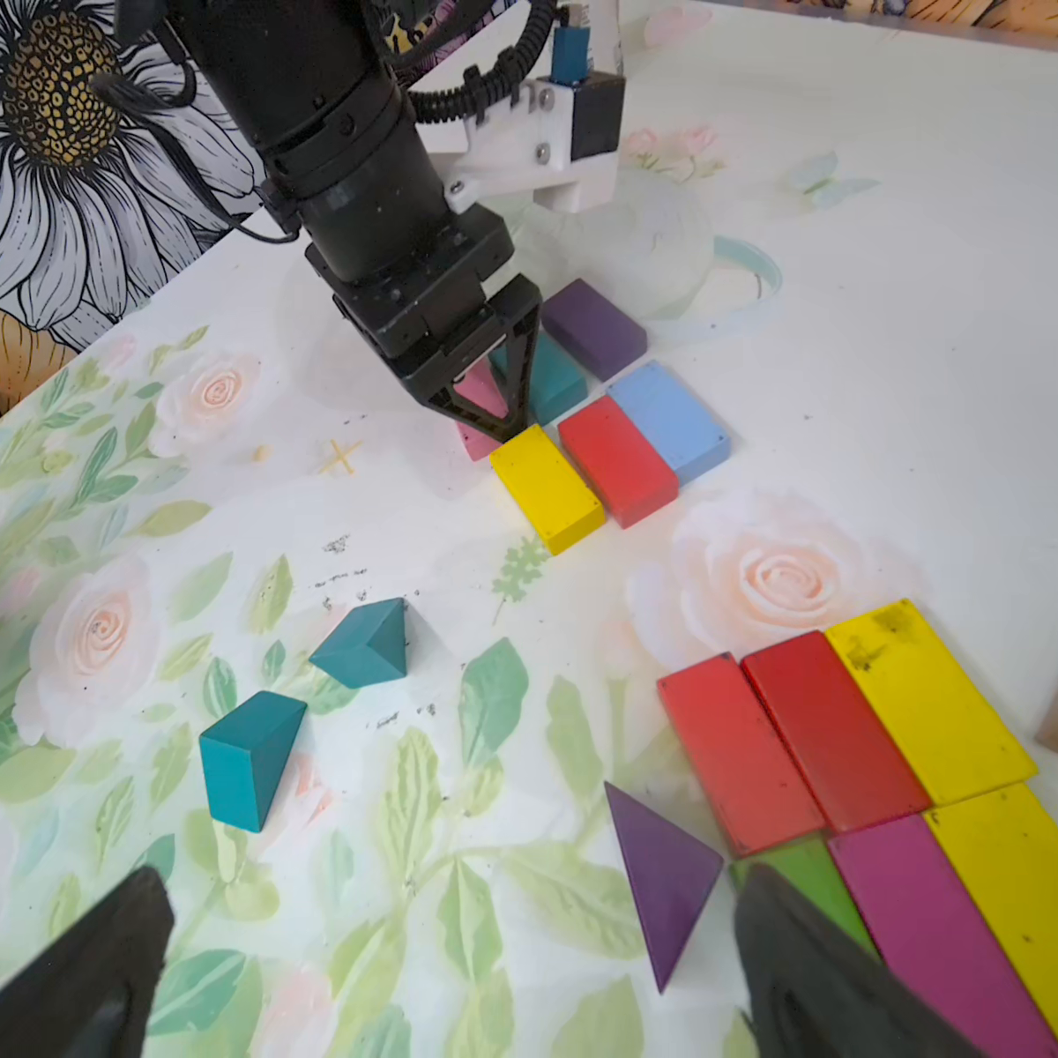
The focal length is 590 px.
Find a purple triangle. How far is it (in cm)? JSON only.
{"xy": [673, 868], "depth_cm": 18.4}
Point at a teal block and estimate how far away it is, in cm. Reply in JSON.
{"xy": [249, 740], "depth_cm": 26.1}
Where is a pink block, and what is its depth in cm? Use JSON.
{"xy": [937, 945], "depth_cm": 16.7}
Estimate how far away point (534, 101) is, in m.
0.242
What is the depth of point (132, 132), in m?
0.498
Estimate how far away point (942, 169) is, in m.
0.307
